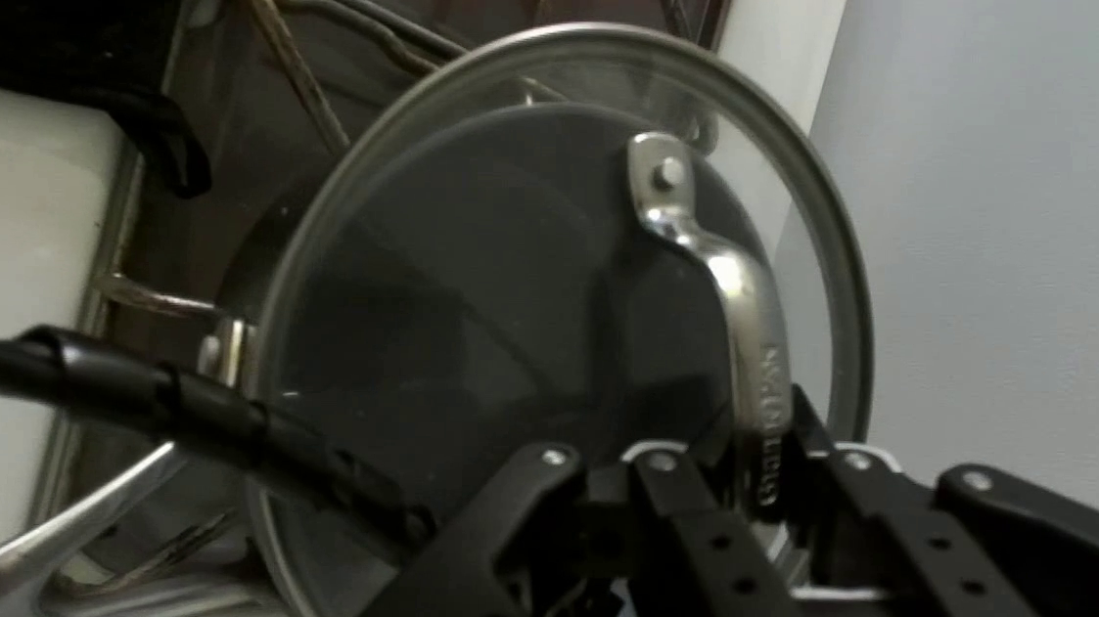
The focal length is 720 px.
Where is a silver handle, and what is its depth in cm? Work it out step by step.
Position in the image: (660, 157)
Edges: (663, 133), (780, 451)
Size in pixels = sqrt((780 - 663)**2 + (451 - 133)**2) = 339 px
True size ~ 6.7 cm
Distance from the camera = focal length * true size / size in pixels = 720 * 6.7 / 339 = 14.2 cm
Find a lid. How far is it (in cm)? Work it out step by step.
Position in the image: (485, 324)
Edges: (258, 322), (837, 205)
Size in pixels = sqrt((837 - 258)**2 + (322 - 205)**2) = 591 px
True size ~ 13.3 cm
Distance from the camera = focal length * true size / size in pixels = 720 * 13.3 / 591 = 16.2 cm
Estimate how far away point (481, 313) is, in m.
0.154
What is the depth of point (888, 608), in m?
0.093
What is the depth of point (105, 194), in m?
0.221
